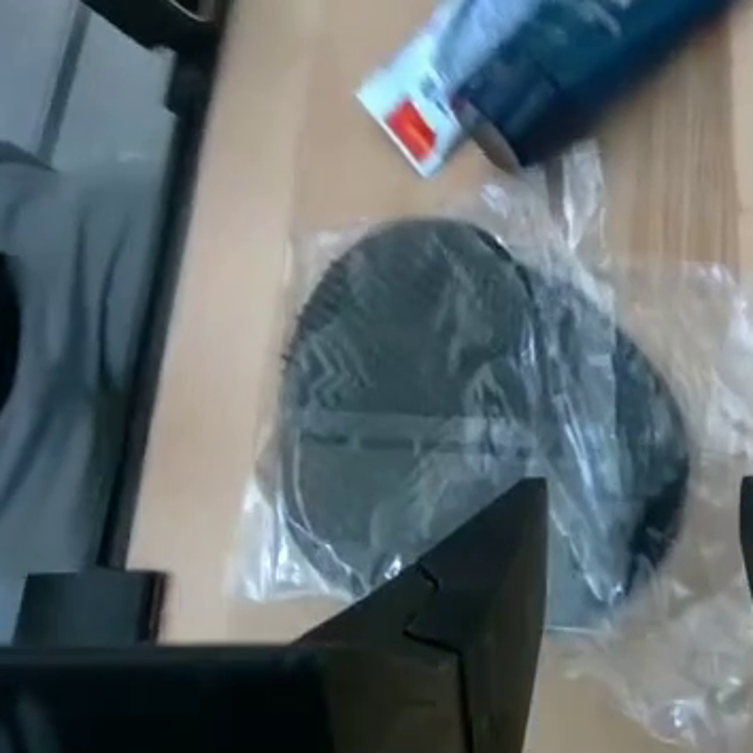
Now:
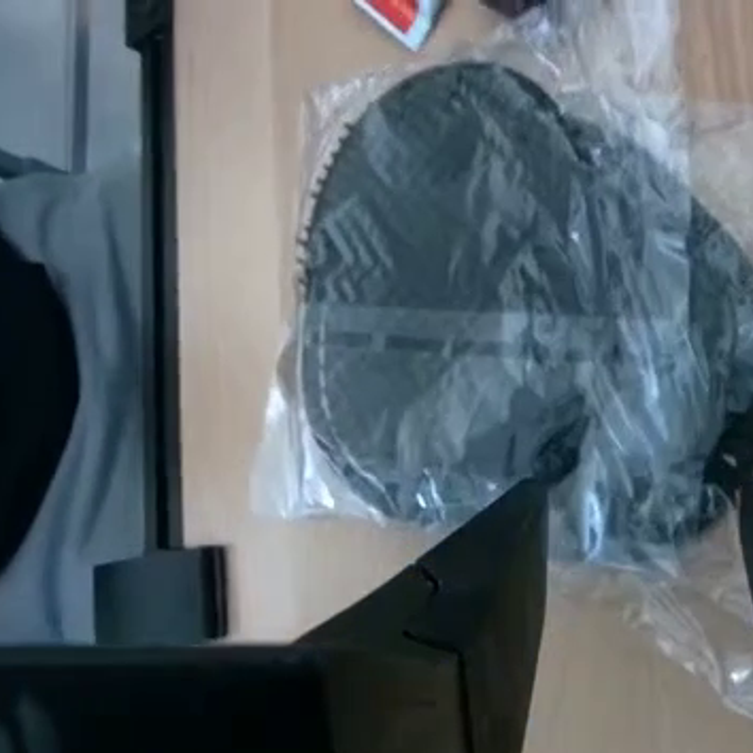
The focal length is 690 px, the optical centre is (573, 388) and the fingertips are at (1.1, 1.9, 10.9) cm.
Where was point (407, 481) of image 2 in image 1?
[374, 560]
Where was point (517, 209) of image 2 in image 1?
[478, 335]
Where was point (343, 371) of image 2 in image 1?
[320, 466]
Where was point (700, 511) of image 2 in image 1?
[629, 577]
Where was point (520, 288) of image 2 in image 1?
[479, 398]
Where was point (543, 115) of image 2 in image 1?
[500, 264]
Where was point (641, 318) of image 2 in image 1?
[577, 421]
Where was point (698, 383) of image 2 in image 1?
[624, 472]
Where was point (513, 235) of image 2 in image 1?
[474, 355]
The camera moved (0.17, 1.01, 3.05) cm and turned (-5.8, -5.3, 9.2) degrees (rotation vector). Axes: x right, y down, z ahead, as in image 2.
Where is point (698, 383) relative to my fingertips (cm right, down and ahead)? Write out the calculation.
Same point in image 1: (624, 472)
Lens distortion: small
With the camera's turn undone = (624, 472) rotated by (5.8, 5.3, -9.2) degrees = (695, 388)
Parallax in y = 388 - 383 = 5 px, too small to triangulate
Estimated depth ≈ 12.1 cm
Right of the camera = (x - centre x) · depth / focal length = (698 - 573) · 12.1 / 690 = 2.2 cm
Down from the camera = (y - centre y) · depth / focal length = (383 - 388) · 12.1 / 690 = -0.1 cm
From the fingertips = (right, down, depth) - fingertips = (2.2, -0.1, 12.1) - (1.1, 1.9, 10.9) = (1.1, -2.0, 1.2) cm
Between the fingers? no
